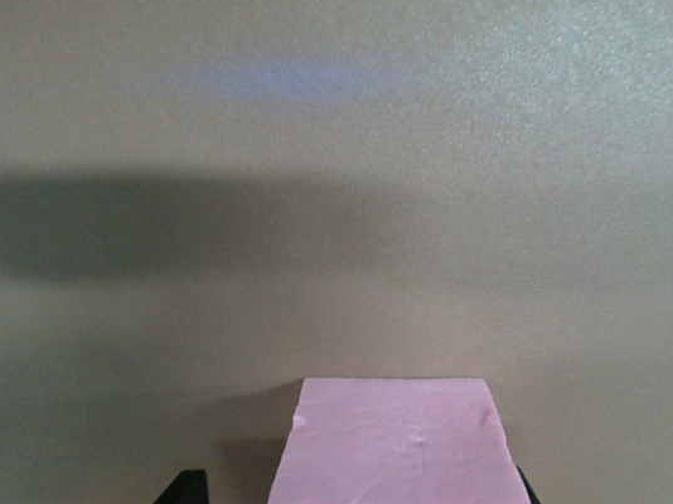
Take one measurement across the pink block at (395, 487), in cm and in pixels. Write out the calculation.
Physical size ~ 5.9 cm
Opposite edges: (272, 487), (523, 487)
Apparent size = 523 - 272 = 251 px
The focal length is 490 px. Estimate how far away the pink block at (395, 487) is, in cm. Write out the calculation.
Distance from the camera = focal length * physical size / apparent size = 490 * 5.9 / 251 = 11.5 cm
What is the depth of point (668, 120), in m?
0.14
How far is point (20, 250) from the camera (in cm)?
14.3
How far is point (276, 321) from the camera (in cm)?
15.2
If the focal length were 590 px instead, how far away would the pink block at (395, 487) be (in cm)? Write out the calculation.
Distance from the camera = focal length * physical size / apparent size = 590 * 5.9 / 251 = 13.9 cm
